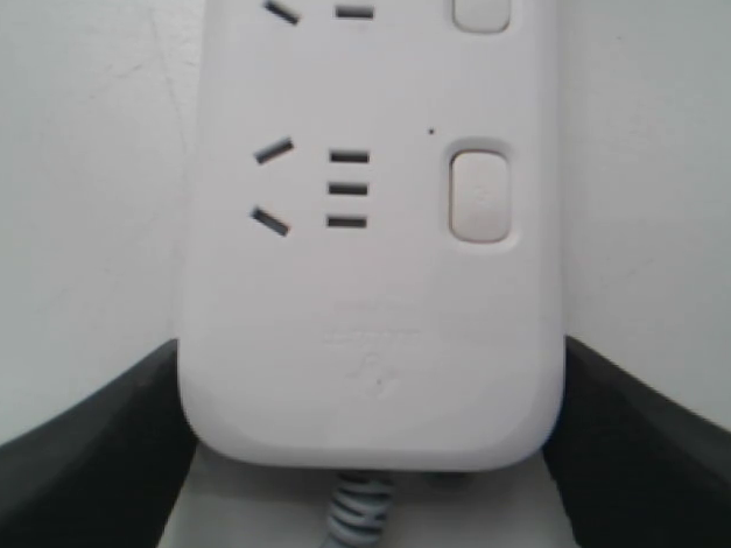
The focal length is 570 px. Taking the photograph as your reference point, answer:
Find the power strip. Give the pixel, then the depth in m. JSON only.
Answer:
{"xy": [373, 287], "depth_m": 0.103}

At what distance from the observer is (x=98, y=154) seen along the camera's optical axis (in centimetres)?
13.3

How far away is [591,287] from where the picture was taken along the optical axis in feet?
0.446

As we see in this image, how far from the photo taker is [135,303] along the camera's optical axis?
13.0 centimetres

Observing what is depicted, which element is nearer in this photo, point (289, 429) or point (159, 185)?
point (289, 429)

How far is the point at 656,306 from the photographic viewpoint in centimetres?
13.6

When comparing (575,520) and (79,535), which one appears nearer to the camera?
(79,535)

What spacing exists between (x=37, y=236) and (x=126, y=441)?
7.3cm

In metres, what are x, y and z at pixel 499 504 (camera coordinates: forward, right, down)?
(0.129, 0.029, 0.050)

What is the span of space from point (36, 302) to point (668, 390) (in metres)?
0.144

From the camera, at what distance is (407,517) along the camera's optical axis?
12.8cm

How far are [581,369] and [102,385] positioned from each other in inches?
3.91

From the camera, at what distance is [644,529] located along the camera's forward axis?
7.1cm

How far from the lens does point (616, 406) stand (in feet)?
0.303

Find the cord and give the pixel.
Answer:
(362, 514)

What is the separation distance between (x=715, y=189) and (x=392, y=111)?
0.086 m

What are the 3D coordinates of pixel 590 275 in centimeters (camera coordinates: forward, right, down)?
(13.6, 5.3, 0.0)

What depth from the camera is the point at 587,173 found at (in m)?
0.139

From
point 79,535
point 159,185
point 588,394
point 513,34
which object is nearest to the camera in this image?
point 79,535
